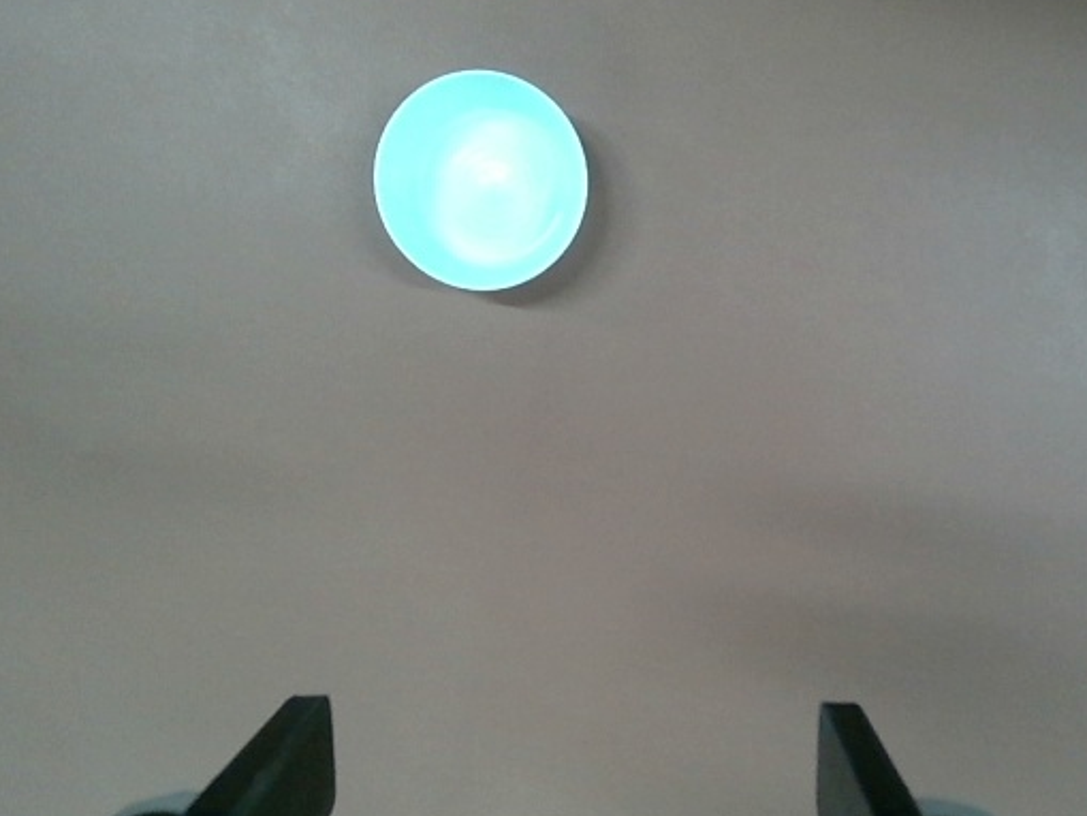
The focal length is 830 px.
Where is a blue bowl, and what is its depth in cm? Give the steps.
Position in the image: (483, 176)
Edge pixels: (480, 71), (480, 289)
Size in the image = 289 − 71 = 218 px
Physical size ≈ 12.2 cm
Depth = focal length × physical size / size in the image = 830 × 12.2 / 218 = 46.4 cm
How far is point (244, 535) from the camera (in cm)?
54.0
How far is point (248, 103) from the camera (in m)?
0.495
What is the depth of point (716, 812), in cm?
57.4
